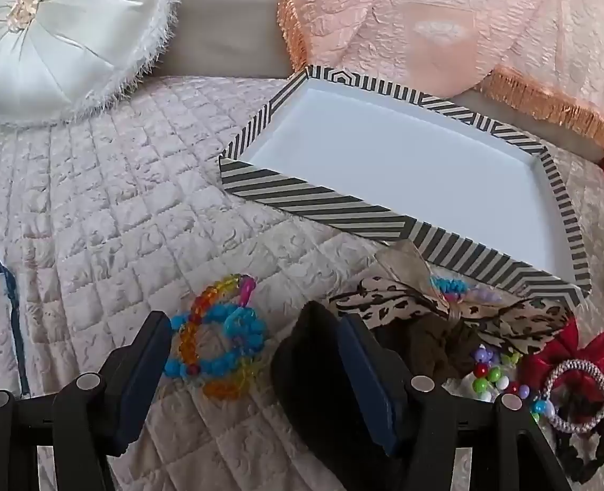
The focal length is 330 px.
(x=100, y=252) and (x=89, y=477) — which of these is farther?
(x=100, y=252)

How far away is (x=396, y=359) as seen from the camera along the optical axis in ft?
0.29

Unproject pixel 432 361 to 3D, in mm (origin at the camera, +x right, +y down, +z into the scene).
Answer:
(72, 62, 160)

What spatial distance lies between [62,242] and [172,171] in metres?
0.12

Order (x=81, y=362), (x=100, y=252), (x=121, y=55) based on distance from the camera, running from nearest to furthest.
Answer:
(x=81, y=362) < (x=100, y=252) < (x=121, y=55)

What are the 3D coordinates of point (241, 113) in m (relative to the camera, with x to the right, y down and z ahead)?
(-0.068, -0.155, 0.357)

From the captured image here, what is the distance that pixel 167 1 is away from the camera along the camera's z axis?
30.8cm

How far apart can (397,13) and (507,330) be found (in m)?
0.40

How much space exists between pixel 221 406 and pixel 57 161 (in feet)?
1.05

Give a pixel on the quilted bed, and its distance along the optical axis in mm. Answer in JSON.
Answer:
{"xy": [109, 191], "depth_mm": 261}

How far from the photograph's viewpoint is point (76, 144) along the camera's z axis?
0.31m

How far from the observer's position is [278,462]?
143 millimetres

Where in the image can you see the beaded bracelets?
(218,343)

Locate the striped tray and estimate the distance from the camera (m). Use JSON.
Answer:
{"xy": [390, 221], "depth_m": 0.221}

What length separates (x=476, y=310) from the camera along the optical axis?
0.562 ft

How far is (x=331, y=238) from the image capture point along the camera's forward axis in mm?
243

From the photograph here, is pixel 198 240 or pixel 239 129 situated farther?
pixel 239 129

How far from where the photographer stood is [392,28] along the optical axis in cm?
36.3

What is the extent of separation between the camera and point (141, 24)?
301 mm

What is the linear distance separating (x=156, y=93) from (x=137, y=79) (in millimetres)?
44
